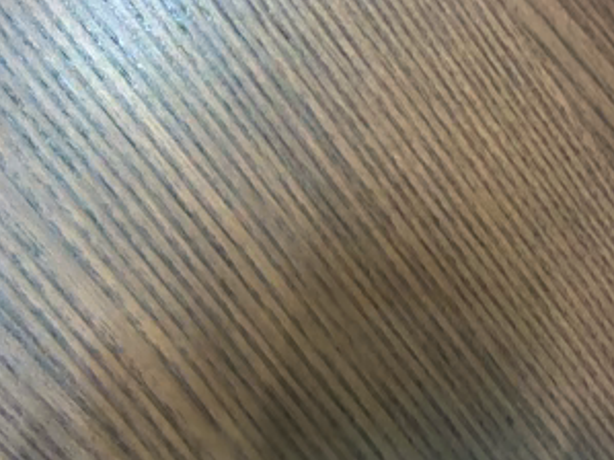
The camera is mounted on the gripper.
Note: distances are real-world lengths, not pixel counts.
Distance, pixel (348, 458) to pixel (97, 118)? No need to be exact.
Answer:
0.08m or so.
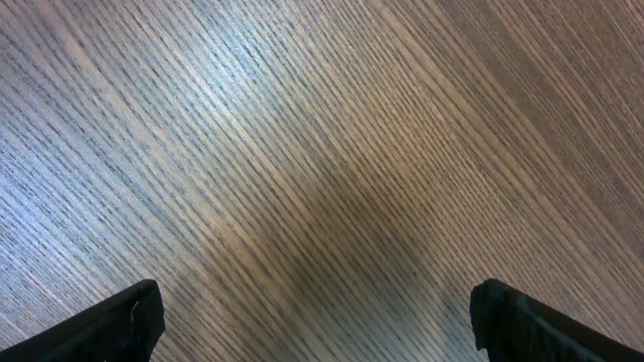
Distance, pixel (325, 165) to pixel (399, 306)? No need to be exact.
Answer:
0.06m or so.
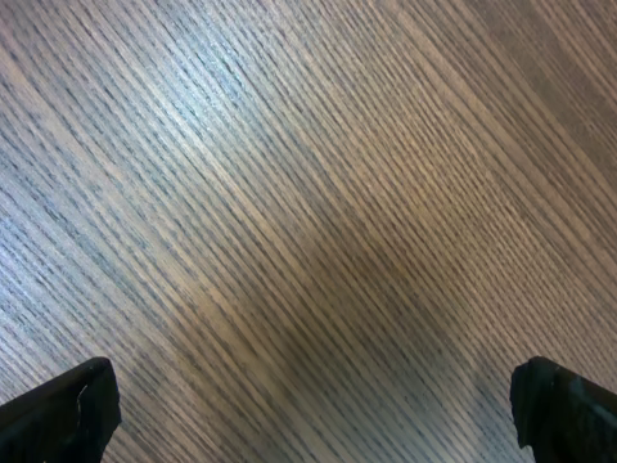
Distance, pixel (233, 317) to pixel (550, 342)? No need to be exact.
Answer:
0.10m or so.
